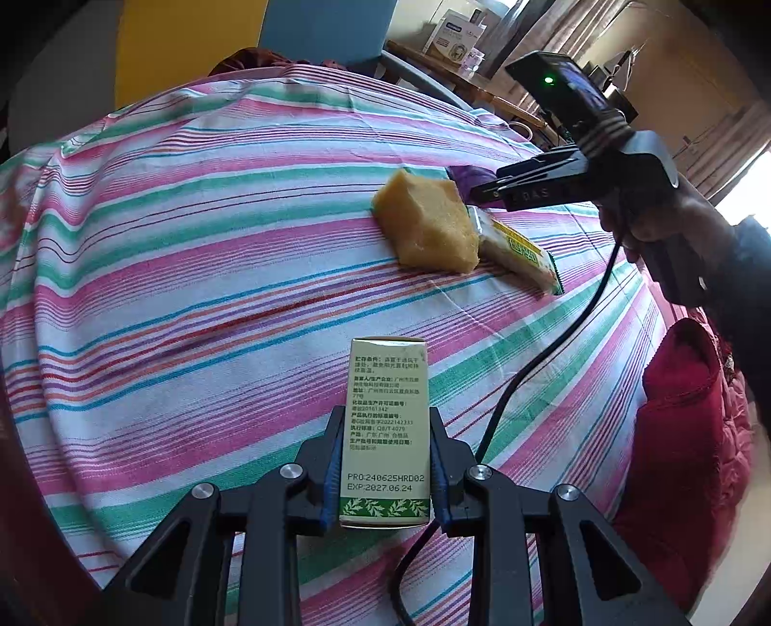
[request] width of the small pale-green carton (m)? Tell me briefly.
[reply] Close to 0.030 m.
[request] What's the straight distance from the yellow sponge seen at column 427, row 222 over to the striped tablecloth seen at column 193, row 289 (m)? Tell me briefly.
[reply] Just about 0.137 m.
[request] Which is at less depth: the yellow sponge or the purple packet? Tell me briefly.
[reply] The yellow sponge.
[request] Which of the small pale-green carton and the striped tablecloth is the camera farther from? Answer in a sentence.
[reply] The striped tablecloth lies farther out.
